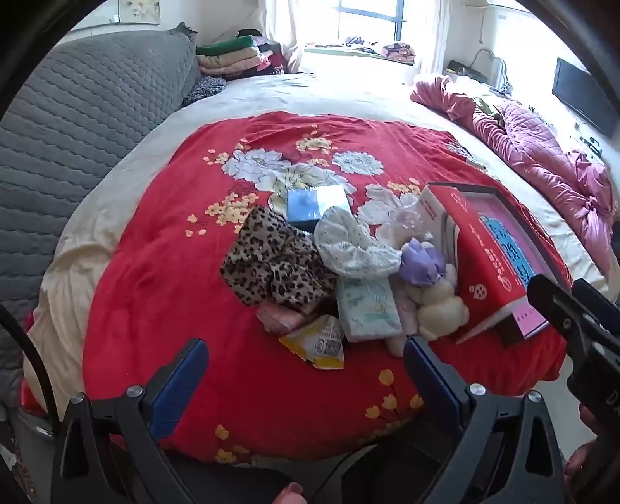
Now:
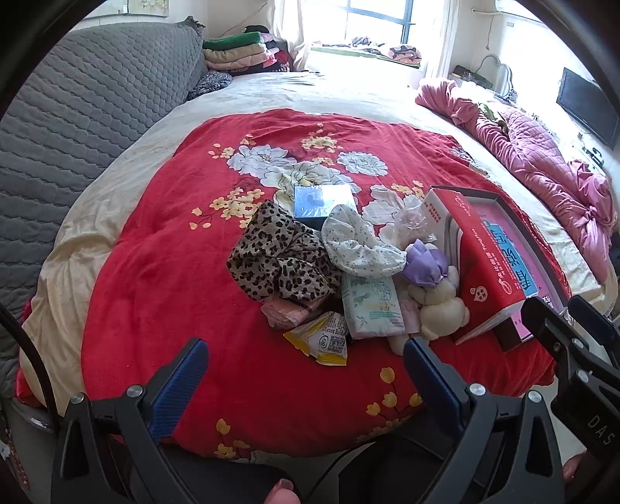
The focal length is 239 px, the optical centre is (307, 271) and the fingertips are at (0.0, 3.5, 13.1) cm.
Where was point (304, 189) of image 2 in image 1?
[298, 191]
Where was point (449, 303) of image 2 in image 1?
[447, 302]
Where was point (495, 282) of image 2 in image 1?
[494, 279]
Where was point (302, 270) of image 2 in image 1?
[294, 274]
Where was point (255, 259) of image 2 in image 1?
[247, 265]
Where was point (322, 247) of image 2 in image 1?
[314, 251]
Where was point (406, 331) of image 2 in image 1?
[403, 332]
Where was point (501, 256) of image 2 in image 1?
[500, 252]
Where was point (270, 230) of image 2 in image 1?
[261, 235]
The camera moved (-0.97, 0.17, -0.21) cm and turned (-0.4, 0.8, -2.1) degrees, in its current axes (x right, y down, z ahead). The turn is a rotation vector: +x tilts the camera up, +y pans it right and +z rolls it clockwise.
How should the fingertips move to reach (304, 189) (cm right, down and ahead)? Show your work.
Match in image 1: (298, 191)
Lens distortion: small
With the camera's turn undone = (298, 191) rotated by (0.4, -0.8, 2.1) degrees = (298, 189)
Parallax in x = 298 − 304 = -6 px, too small to triangulate
Depth by eye ≈ 29.8 cm
Right of the camera ≈ -0.4 cm
Down from the camera ≈ -10.7 cm
Offset = (right, down, depth) − fingertips = (-0.4, -10.7, 29.8) − (0.0, 3.5, 13.1) = (-0.4, -14.2, 16.7) cm
Between the fingers? no
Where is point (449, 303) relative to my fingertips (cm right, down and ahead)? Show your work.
Match in image 1: (447, 302)
Lens distortion: too large to triangulate
Depth by eye ≈ 21.1 cm
Right of the camera ≈ 14.4 cm
Down from the camera ≈ 3.3 cm
Offset = (right, down, depth) − fingertips = (14.4, 3.3, 21.1) − (0.0, 3.5, 13.1) = (14.4, -0.2, 8.0) cm
Between the fingers? no
